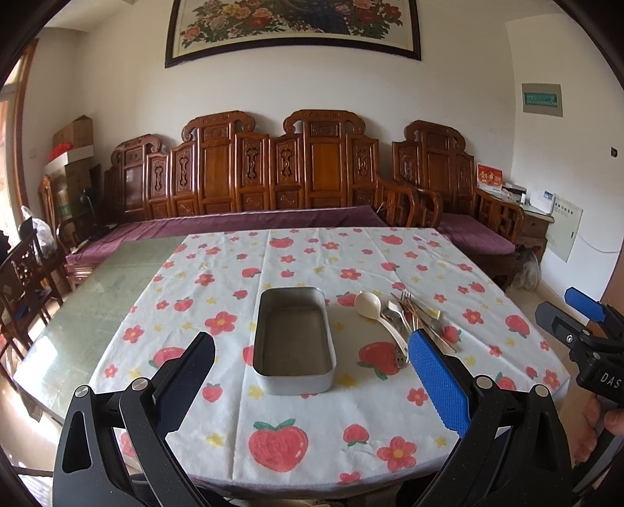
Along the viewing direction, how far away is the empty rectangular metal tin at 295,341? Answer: 42.1 cm
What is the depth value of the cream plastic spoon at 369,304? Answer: 49.7 cm
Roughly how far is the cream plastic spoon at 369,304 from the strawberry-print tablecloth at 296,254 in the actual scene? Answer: 30.0 cm
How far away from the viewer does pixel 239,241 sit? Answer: 79.7 cm
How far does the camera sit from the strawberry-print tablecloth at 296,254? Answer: 71.6 cm
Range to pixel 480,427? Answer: 4.4 cm
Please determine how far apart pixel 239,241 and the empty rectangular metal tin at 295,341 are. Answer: 48.7 cm
